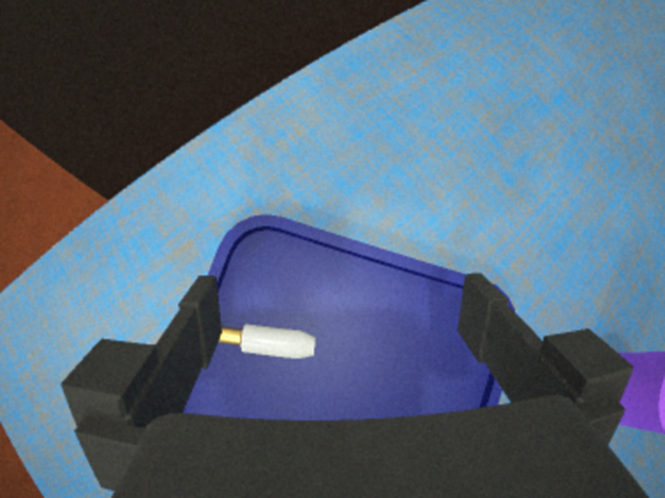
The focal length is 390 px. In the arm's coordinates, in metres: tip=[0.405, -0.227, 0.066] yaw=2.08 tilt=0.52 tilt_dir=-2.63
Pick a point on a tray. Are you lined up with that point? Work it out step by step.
Tray: pixel (353, 322)
Going straight down, the gripper lands at: (336, 312)
Offset right in the image ≈ 0.009 m
Offset up in the image ≈ -0.005 m
Image right, in the arm's axes = (cos(yaw), sin(yaw)) = (cos(2.08), sin(2.08)) = (-0.487, 0.873)
Image up, in the arm's axes = (-sin(yaw), cos(yaw)) = (-0.873, -0.487)
Move = offset right × image right + offset up × image up = 0.009 × (-0.487, 0.873) + (-0.005) × (-0.873, -0.487) = (0.000, 0.010) m
Goal = tip + move = (0.405, -0.227) + (0.000, 0.010) = (0.405, -0.217) m
Length of the move = √(0.000² + 0.010²) = 0.010 m
Lined up (within 0.02 m)? 0.010 < 0.02, so yes
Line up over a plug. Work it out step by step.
Plug: pixel (270, 341)
Going straight down, the gripper lands at: (336, 312)
Offset right in the image ≈ -0.029 m
Offset up in the image ≈ -0.013 m
Image right, in the arm's axes = (cos(yaw), sin(yaw)) = (cos(2.08), sin(2.08)) = (-0.487, 0.873)
Image up, in the arm's axes = (-sin(yaw), cos(yaw)) = (-0.873, -0.487)
Move = offset right × image right + offset up × image up = -0.029 × (-0.487, 0.873) + (-0.013) × (-0.873, -0.487) = (0.025, -0.019) m
Goal = tip + move = (0.405, -0.227) + (0.025, -0.019) = (0.430, -0.246) m
Length of the move = √(0.025² + (-0.019)²) = 0.031 m
Lined up already (within 0.02 m)? 0.031 ≥ 0.02, so no
